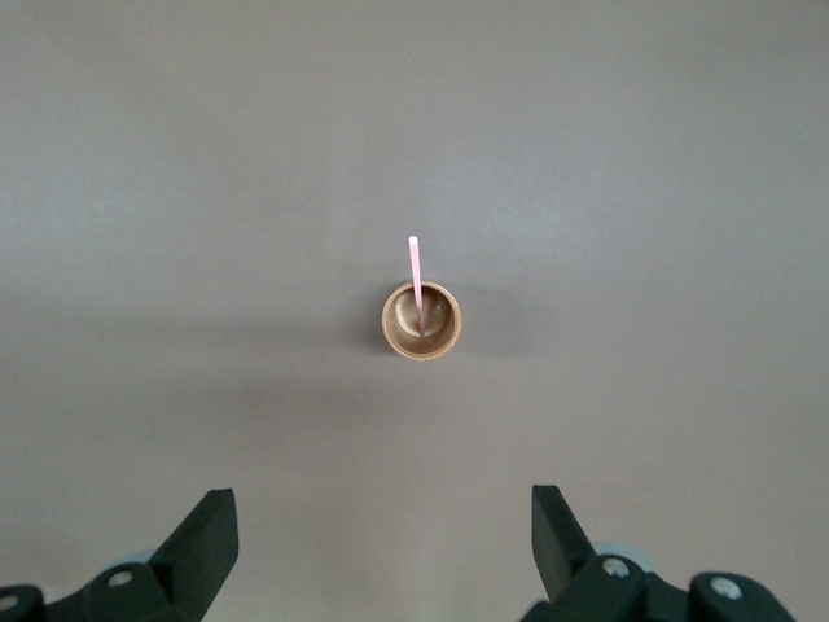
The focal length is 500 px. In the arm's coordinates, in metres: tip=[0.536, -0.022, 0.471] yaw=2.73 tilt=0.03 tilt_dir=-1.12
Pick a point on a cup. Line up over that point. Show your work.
Cup: at (433, 344)
Spot straight below the gripper: (415, 328)
Error right in the picture ≈ 0.021 m
Error up in the picture ≈ -0.010 m
Picture right, in the arm's axes = (cos(yaw), sin(yaw)) = (cos(2.73), sin(2.73)) = (-0.916, 0.400)
Picture up, in the arm's axes = (-sin(yaw), cos(yaw)) = (-0.400, -0.916)
Move = error right · picture right + error up · picture up = 0.021 · (-0.916, 0.400) + (-0.010) · (-0.400, -0.916) = (-0.015, 0.018) m
Goal = tip + move = (0.536, -0.022) + (-0.015, 0.018) = (0.521, -0.004) m
Distance to move = √((-0.015)² + 0.018²) = 0.023 m
Lined up before the move (within 0.02 m)? 0.023 ≥ 0.02, so no
